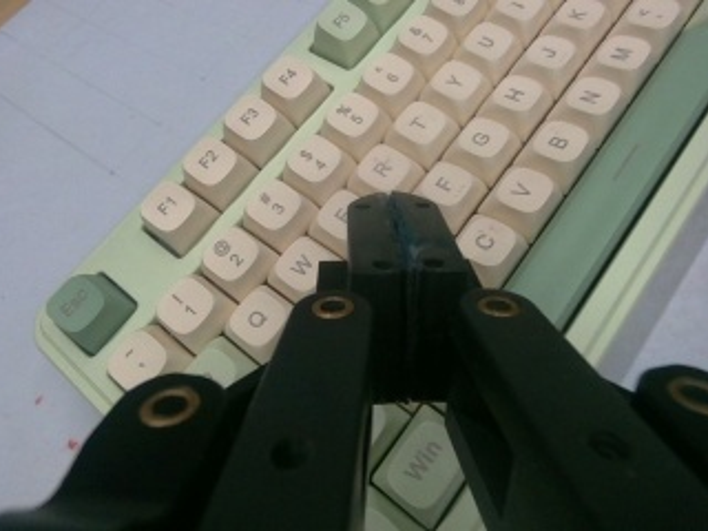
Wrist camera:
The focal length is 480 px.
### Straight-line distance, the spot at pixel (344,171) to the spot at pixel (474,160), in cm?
3.9 cm.

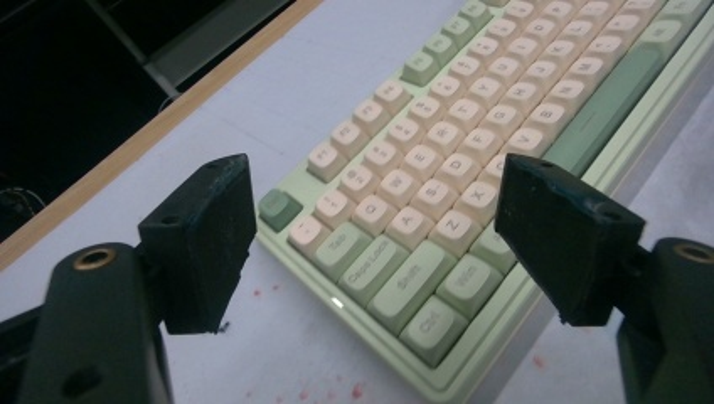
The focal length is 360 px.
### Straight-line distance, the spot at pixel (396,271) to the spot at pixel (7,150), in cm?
173.9 cm.

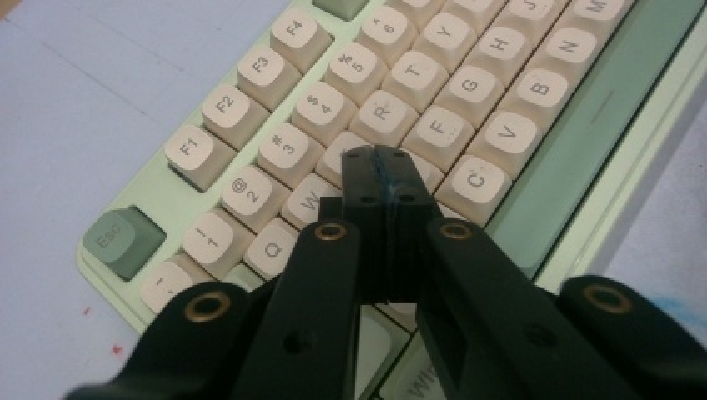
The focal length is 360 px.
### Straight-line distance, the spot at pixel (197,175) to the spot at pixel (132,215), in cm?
2.5 cm.

